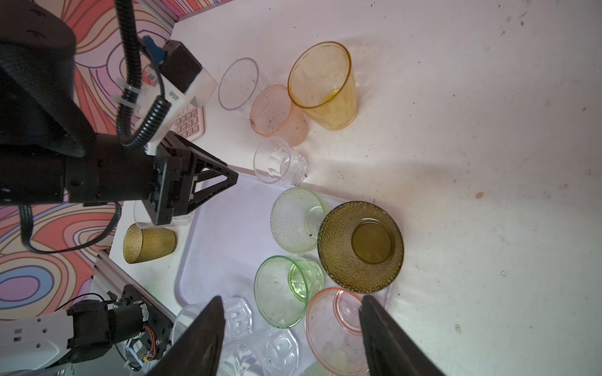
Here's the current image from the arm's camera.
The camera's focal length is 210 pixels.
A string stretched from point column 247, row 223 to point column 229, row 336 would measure 18 cm.
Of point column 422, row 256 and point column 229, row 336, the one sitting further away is point column 229, row 336.
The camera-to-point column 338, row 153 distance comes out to 32 cm.
